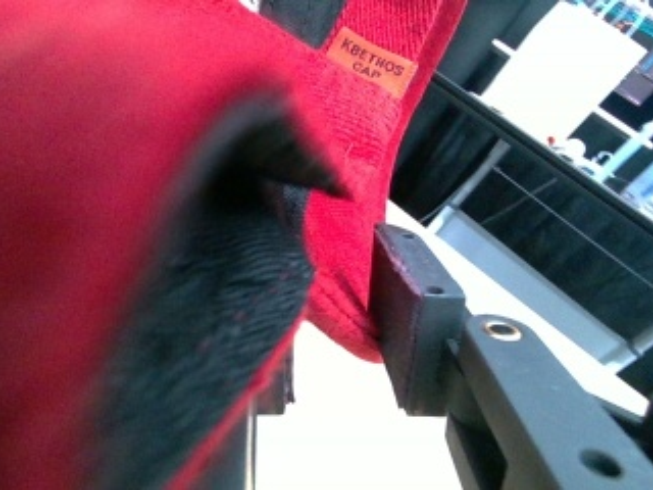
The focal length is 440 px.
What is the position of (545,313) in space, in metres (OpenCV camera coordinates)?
(0.800, 0.251, 1.672)

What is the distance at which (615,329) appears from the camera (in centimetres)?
171.9

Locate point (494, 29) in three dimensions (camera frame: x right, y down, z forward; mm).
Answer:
(582, -749, 1569)

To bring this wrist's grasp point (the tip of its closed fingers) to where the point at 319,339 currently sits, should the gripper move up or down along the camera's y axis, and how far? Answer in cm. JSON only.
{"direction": "down", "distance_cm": 5.3}

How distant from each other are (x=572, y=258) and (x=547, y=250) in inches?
3.42

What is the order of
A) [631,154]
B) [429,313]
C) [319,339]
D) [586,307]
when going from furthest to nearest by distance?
1. [586,307]
2. [631,154]
3. [319,339]
4. [429,313]

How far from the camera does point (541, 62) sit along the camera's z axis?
1.441m

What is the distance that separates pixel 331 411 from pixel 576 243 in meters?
1.738

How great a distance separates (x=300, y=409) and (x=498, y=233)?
1718 millimetres

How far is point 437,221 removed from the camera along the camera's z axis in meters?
1.749

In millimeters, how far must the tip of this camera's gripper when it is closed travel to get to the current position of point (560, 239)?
1826

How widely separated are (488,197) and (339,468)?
169.8 cm

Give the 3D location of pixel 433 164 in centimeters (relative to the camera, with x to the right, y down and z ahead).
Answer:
(41.1, -31.2, 173.9)

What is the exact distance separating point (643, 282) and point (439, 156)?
0.846m

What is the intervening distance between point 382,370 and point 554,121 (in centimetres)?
145.1

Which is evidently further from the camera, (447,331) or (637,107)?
(637,107)

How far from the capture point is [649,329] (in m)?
1.660

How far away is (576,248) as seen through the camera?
170.3 cm

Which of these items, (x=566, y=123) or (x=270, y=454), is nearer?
(x=270, y=454)

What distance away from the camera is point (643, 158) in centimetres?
162.8

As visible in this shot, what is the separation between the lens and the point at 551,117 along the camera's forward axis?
1458mm

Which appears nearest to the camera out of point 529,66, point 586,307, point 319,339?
point 319,339

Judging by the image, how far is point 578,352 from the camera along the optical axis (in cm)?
47.7

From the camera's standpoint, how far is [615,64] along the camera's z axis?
1.394 m

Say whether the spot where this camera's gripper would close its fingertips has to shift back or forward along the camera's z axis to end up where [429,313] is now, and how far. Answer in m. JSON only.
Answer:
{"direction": "back", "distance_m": 0.038}

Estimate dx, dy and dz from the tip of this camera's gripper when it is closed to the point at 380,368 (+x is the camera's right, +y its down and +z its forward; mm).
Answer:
(32, 72, 163)

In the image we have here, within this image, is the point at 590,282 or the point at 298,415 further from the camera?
the point at 590,282
